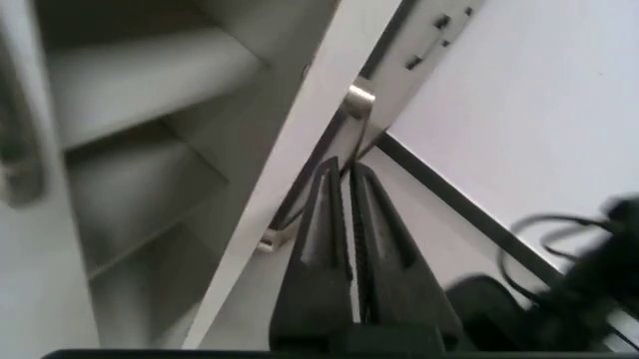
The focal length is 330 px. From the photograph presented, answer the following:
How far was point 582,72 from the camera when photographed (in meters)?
0.767

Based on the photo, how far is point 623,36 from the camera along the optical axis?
0.705 meters

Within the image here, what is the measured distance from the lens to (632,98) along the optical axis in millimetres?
756
